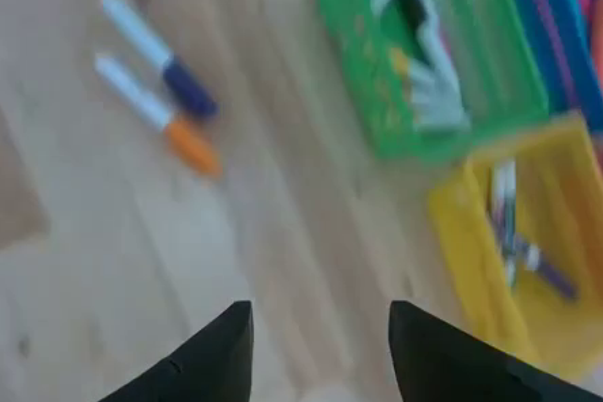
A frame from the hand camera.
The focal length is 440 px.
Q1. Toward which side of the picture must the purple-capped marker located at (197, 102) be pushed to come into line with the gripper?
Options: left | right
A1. right

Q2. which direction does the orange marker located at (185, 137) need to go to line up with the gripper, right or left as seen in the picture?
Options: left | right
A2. right

